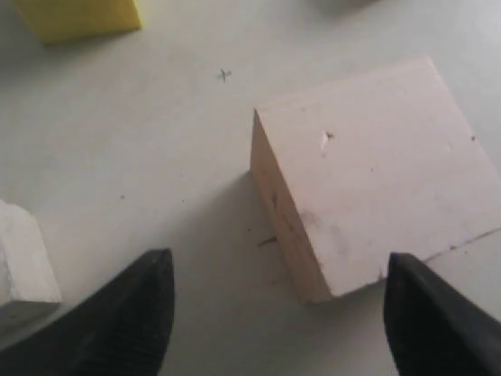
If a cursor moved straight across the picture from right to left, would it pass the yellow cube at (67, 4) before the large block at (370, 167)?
no

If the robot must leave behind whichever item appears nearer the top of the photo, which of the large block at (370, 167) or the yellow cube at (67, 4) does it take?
the large block

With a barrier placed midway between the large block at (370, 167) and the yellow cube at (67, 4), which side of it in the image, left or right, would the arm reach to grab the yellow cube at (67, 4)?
left

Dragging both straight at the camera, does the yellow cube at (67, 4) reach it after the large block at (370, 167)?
yes

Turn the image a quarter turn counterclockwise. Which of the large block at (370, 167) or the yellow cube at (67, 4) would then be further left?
the yellow cube

